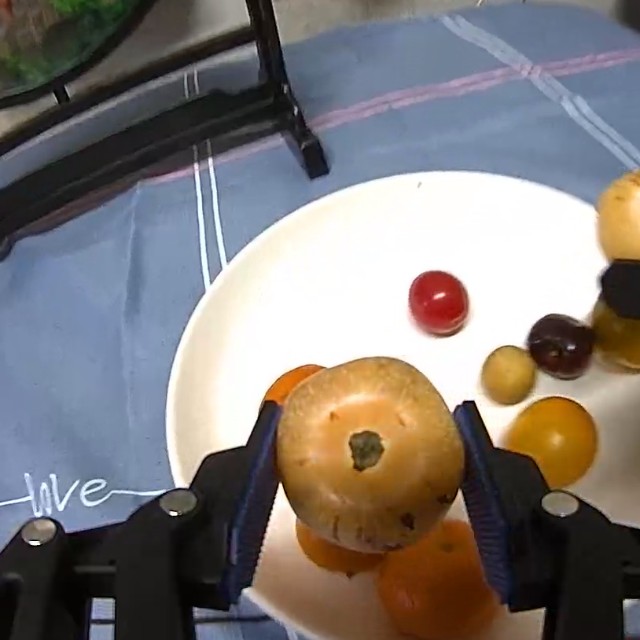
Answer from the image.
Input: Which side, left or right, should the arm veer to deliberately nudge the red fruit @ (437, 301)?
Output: right
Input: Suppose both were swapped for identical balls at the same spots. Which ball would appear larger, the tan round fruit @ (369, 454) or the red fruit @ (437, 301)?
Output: the tan round fruit
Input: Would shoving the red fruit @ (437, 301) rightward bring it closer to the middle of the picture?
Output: no
